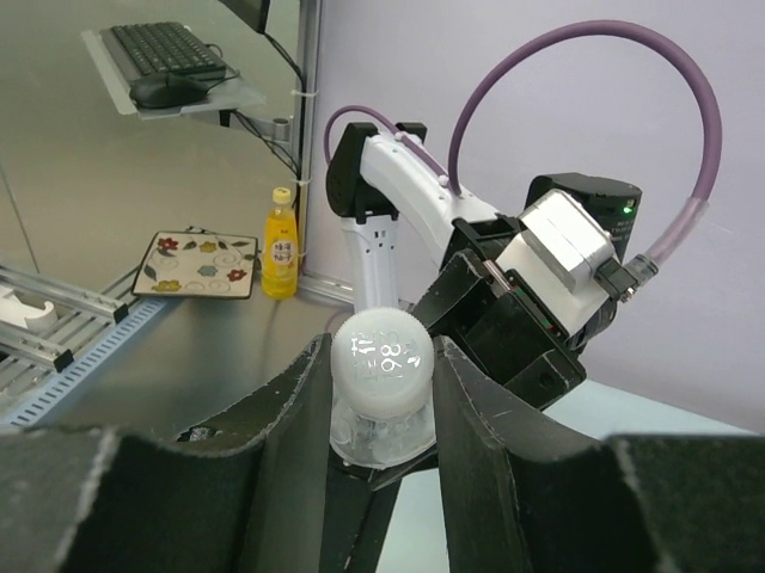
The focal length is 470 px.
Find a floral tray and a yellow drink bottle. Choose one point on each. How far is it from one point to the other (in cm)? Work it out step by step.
Floral tray: at (197, 264), depth ≈ 93.7 cm
Yellow drink bottle: at (280, 258), depth ≈ 85.2 cm
Difference in the image plane ≈ 18.6 cm
Depth difference = 93.7 - 85.2 = 8.5 cm
Straight-line distance = √(difference in the image plane² + depth difference²) = √(18.6² + 8.5²) = 20.5 cm
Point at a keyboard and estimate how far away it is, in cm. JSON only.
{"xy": [167, 48], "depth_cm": 78.3}
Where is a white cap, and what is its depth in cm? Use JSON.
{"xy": [383, 346], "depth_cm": 13.6}
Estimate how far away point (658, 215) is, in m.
0.742
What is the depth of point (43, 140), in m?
1.322
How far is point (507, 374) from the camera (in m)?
0.264
